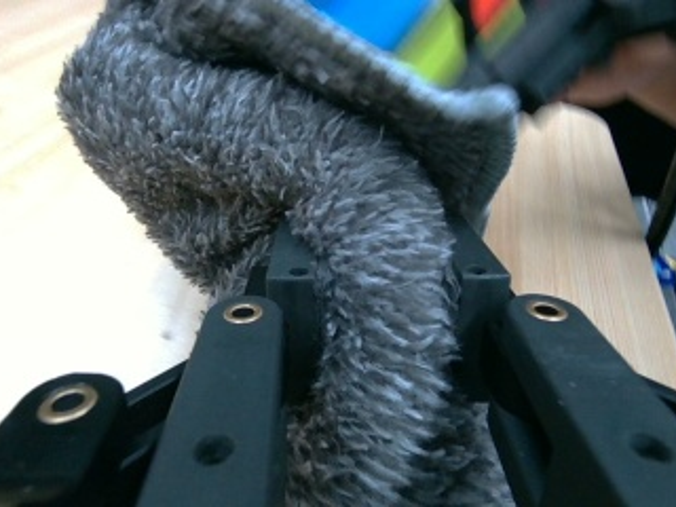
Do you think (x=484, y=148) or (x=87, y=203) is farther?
(x=87, y=203)

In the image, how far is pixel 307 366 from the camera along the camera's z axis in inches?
3.36

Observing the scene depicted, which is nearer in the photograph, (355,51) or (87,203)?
(355,51)

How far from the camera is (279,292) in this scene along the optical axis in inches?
3.20

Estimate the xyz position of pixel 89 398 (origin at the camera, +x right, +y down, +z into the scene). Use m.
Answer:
(-0.034, 0.020, 0.062)

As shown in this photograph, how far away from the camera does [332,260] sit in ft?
0.282

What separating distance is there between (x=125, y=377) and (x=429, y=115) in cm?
15.4

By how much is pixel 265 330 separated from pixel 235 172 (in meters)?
0.041

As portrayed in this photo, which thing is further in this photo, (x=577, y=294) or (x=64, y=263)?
(x=577, y=294)

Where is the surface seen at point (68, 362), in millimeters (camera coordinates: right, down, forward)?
(-106, 43, 178)

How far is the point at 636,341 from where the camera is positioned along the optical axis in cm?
23.3

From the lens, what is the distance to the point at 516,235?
27.9 cm

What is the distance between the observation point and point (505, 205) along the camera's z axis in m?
0.300

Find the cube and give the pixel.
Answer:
(406,24)

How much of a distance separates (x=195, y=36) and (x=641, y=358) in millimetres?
242

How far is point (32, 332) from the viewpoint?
7.25 inches

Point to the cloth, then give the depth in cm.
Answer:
[353,235], 8.6 cm

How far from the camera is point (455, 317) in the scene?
0.274 ft

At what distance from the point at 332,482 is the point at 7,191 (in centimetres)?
24.4
